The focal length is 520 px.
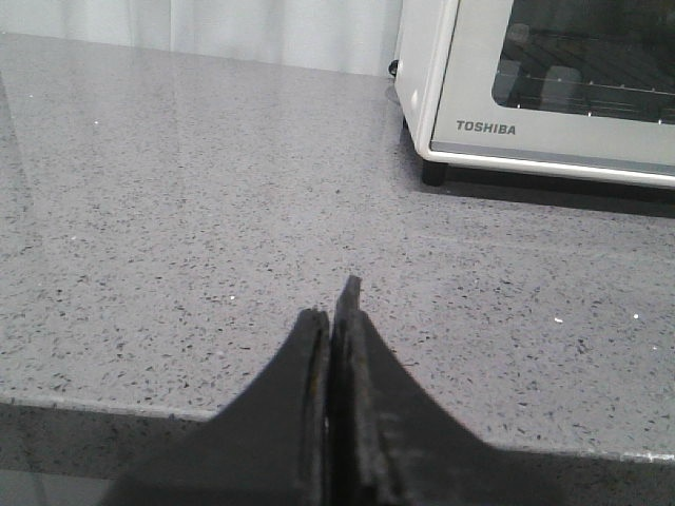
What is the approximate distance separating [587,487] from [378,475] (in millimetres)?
166

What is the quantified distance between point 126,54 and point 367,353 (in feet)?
2.345

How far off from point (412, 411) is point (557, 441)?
0.141 meters

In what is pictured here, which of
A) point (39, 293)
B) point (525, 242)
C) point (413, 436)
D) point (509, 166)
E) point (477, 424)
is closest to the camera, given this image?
point (413, 436)

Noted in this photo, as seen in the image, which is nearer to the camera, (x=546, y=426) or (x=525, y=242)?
(x=546, y=426)

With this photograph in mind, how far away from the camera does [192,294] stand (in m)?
0.243

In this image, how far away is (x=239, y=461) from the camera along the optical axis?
61 millimetres

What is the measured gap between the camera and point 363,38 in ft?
2.391

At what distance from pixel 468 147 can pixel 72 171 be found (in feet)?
0.889

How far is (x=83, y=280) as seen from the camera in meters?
0.244

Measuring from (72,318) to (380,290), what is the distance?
0.140 meters

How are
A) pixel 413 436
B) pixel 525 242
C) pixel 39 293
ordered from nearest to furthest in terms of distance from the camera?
pixel 413 436 < pixel 39 293 < pixel 525 242

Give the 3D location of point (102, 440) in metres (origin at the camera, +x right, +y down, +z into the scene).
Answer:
(-0.083, 0.074, 0.183)

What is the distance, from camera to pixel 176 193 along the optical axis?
0.337 metres

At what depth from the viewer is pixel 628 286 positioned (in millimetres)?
289

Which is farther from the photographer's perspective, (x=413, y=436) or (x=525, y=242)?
(x=525, y=242)

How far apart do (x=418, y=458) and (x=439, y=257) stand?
239mm

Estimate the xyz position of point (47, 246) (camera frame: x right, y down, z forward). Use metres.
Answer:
(-0.149, 0.008, 0.267)

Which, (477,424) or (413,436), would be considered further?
(477,424)

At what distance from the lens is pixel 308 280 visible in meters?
0.263

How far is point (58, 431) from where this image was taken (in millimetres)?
182

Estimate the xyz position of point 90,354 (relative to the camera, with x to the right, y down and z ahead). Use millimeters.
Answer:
(-97, 49, 203)

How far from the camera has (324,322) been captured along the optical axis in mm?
115
